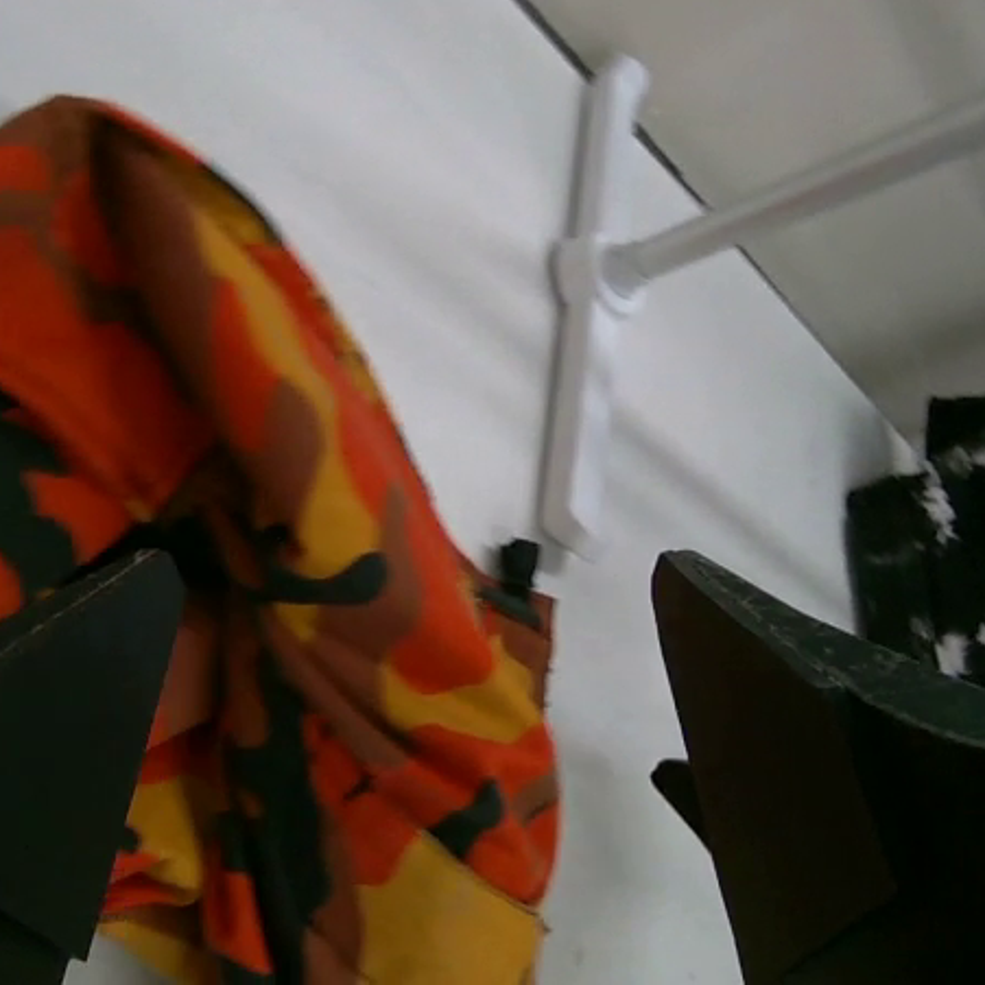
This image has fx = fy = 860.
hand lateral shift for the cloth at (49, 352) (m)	left: 0.100
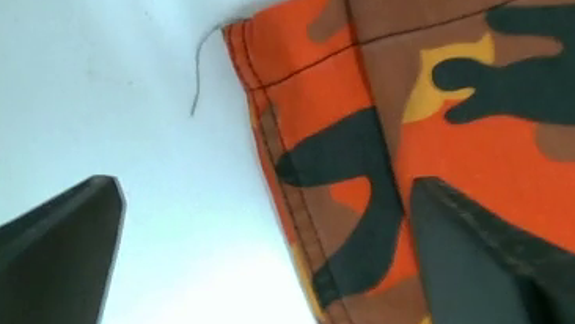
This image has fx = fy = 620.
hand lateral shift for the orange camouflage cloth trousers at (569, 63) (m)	right: 0.102
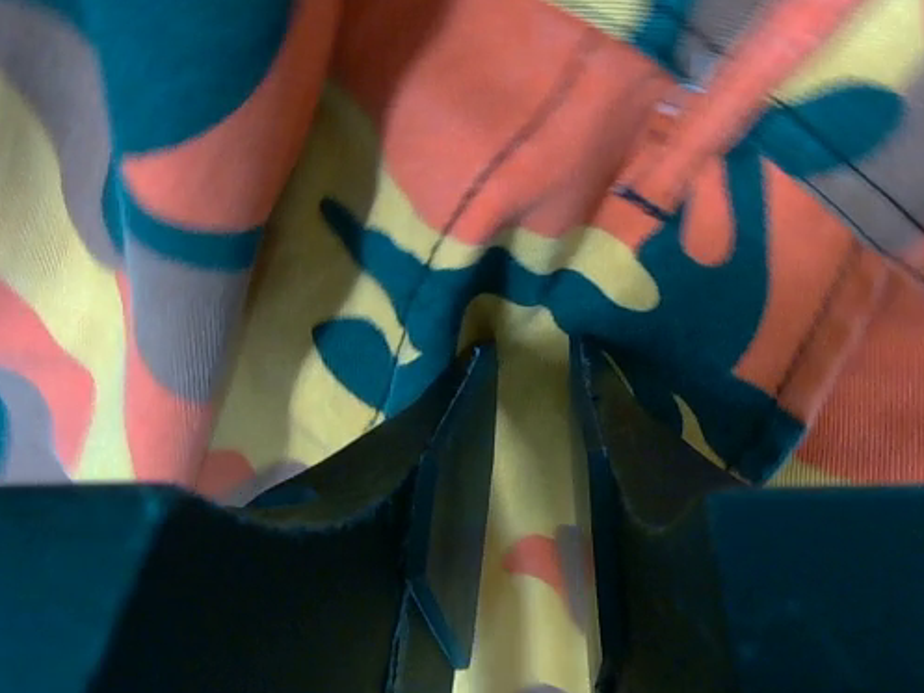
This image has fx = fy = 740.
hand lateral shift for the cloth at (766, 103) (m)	right: 0.038
